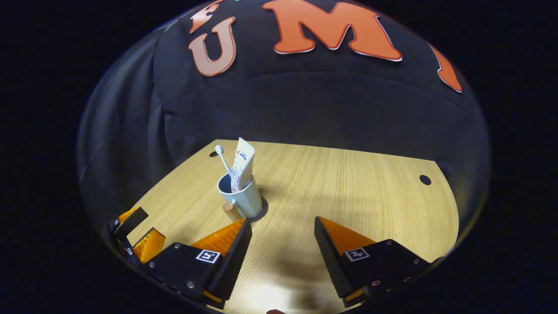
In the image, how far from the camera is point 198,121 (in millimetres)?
641

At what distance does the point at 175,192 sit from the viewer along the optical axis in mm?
435

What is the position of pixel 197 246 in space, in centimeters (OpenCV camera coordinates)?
(-6.5, 7.7, 7.7)

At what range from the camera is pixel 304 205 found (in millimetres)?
336

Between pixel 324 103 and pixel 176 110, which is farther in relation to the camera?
pixel 176 110

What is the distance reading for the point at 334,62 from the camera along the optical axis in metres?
0.261

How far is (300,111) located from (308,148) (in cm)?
19.6

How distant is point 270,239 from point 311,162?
325 millimetres

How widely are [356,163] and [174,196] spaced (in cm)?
69.4

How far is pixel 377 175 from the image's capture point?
0.371 meters

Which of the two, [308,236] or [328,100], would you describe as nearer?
[308,236]

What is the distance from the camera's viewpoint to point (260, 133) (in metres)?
0.577

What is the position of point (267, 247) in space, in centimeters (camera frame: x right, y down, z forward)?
(-2.5, 20.9, 24.4)

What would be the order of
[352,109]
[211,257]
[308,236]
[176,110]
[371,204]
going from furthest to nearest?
[176,110], [352,109], [371,204], [308,236], [211,257]

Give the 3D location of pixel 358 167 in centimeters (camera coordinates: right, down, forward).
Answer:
(26.8, 2.4, 42.5)

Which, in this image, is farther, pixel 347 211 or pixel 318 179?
pixel 318 179

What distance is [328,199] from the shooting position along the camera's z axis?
0.338 metres

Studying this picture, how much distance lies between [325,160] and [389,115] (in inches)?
11.39

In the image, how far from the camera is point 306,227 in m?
0.278

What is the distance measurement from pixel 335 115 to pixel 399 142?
0.253m

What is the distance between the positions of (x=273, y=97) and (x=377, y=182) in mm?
455

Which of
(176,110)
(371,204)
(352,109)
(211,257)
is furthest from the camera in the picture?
(176,110)

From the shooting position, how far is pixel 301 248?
23.4cm
